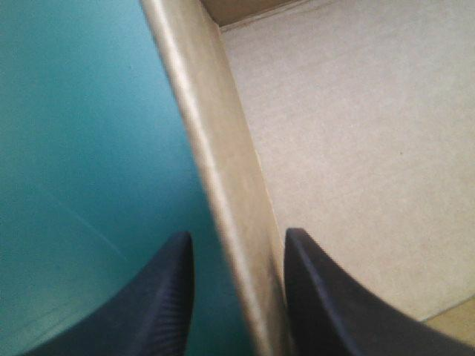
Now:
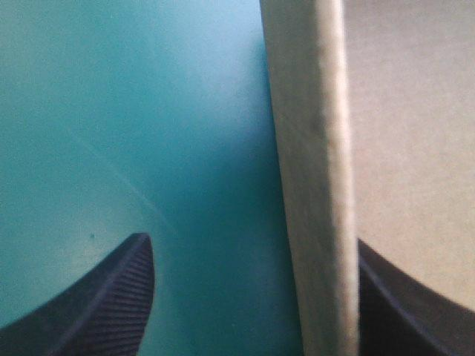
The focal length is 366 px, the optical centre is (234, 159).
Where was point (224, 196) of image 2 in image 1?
[164, 223]
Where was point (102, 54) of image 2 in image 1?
[66, 127]
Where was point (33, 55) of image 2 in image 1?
[12, 132]
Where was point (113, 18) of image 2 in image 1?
[73, 102]
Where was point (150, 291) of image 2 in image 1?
on the gripper
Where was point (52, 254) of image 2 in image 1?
[29, 284]
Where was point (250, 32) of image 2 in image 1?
[173, 104]
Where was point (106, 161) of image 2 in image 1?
[71, 205]
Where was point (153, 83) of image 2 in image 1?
[105, 145]
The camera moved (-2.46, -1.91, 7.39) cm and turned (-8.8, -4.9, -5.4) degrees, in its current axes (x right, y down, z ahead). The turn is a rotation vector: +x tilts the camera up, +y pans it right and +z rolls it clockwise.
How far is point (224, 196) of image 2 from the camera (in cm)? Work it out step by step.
Match in image 1: (164, 223)
Lens distortion: small
Without the rotation = (164, 223) rotated by (8.8, 4.9, 5.4) degrees = (194, 161)
Parallax in y = 161 - 196 = -35 px
Pixels from centre = 161 - 159 = 2 px
Depth = (focal length * move down - pixels from centre * move ahead) / parallax = (366 * (-1.91) - 2 * 7.39) / (-35) = (-699.06 - 14.78) / (-35) = -713.84 / (-35) = 20.4 cm
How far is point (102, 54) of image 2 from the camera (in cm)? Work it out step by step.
Match in image 1: (66, 127)
Lens distortion: small
Without the rotation = (66, 127) rotated by (8.8, 4.9, 5.4) degrees = (105, 57)
Parallax in x = 105 - 102 = 3 px, too small to triangulate
Depth by eye ~ 19.3 cm
